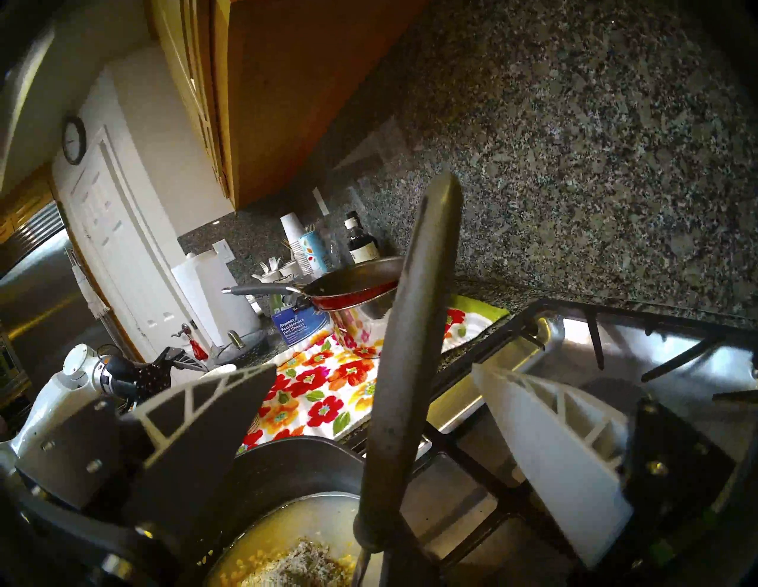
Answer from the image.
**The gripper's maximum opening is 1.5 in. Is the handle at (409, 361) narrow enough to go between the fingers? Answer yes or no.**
yes

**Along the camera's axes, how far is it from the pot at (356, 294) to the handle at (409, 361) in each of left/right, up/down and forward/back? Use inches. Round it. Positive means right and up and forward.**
(1, -1, -13)

